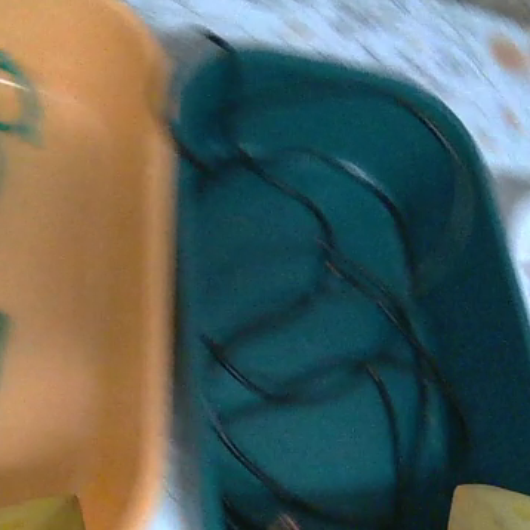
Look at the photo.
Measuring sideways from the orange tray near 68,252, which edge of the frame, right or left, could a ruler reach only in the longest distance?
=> right
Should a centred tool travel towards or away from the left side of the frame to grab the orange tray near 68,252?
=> towards
